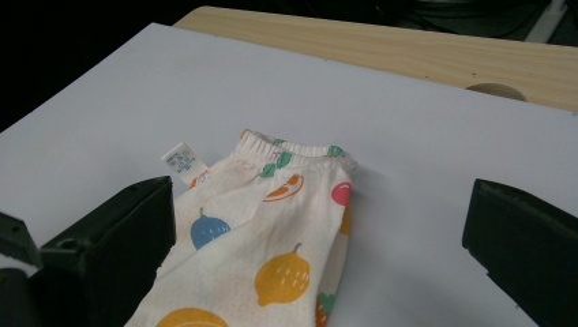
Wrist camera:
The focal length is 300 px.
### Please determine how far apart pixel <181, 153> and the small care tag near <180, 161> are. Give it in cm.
Approx. 0.7 centimetres

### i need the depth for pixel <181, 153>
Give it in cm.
Approx. 21.6 centimetres

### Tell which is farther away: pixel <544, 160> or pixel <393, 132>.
Pixel <393, 132>

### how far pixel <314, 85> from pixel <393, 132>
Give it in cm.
Approx. 9.8 centimetres

